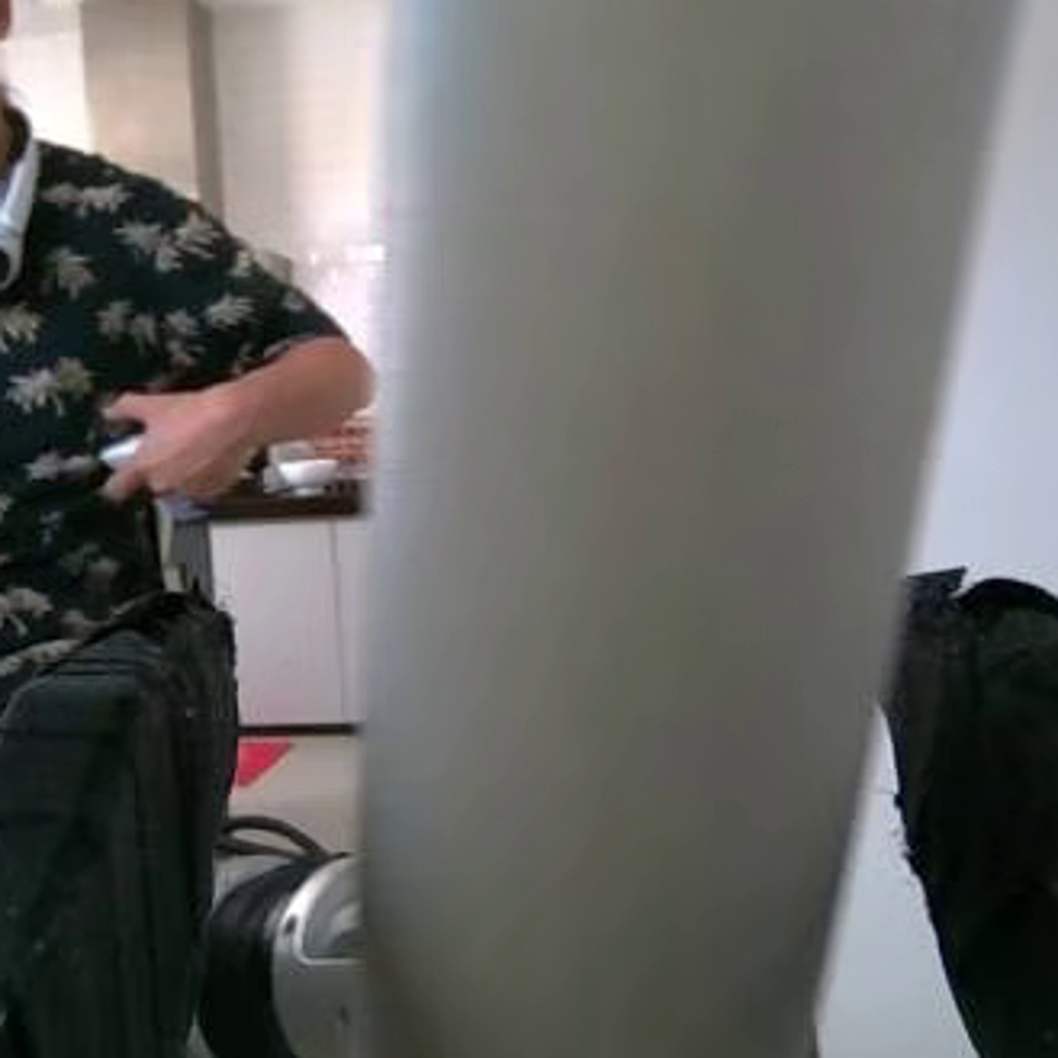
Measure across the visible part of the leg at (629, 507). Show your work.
True size ≈ 3.2 cm
Edges: (378, 499), (914, 518)
Apparent size = sqrt((914 - 378)^2 + (518 - 499)^2) = 536 px
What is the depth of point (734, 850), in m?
0.08
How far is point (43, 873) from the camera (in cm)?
6.7
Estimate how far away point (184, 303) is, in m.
1.02
